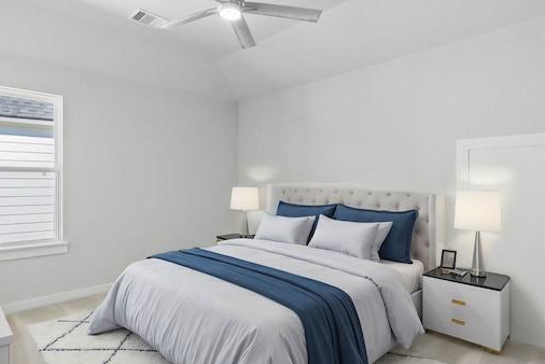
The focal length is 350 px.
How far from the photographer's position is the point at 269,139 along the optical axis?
192 inches

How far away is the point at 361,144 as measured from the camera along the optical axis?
385 centimetres

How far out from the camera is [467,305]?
8.60 feet

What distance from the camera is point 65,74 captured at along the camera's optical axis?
145 inches

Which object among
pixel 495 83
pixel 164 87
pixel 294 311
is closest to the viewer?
pixel 294 311

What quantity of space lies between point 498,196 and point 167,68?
3.67 metres

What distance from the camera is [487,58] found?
2.97 m

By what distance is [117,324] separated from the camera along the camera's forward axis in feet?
9.21

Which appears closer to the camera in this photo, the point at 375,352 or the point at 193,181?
the point at 375,352

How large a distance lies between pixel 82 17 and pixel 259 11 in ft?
6.68

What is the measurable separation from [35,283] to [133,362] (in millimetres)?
1848

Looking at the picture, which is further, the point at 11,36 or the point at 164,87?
the point at 164,87

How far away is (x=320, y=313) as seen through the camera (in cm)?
189

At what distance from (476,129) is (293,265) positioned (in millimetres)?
1957

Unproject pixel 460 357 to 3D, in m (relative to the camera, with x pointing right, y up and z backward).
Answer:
(1.34, -1.25, -2.46)

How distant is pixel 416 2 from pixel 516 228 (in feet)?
6.53

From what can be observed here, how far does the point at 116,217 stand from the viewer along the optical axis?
161 inches

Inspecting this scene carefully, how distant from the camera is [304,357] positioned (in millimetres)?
1756

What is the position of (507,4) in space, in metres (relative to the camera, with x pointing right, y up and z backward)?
(1.78, 1.33, -2.70)

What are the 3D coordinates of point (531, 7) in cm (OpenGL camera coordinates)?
(193, 130, -266)

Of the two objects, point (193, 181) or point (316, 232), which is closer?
point (316, 232)

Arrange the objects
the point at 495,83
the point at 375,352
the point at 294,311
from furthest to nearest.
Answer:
1. the point at 495,83
2. the point at 375,352
3. the point at 294,311

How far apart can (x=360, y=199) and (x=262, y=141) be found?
1.81 meters
